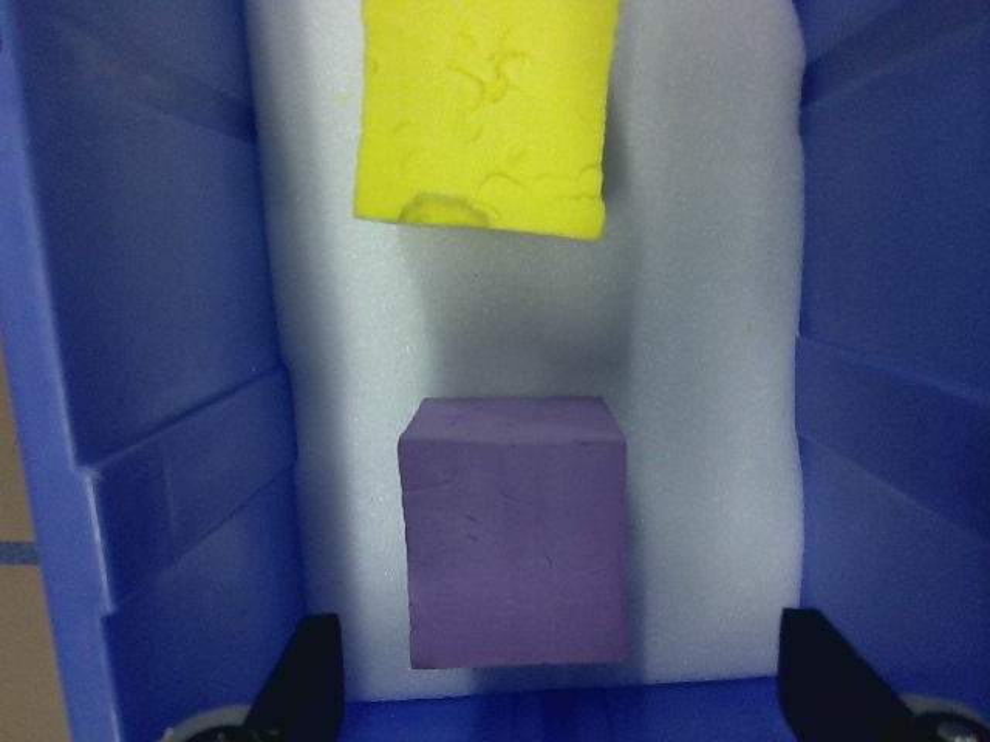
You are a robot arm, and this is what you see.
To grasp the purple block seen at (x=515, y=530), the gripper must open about 2.2 inches.
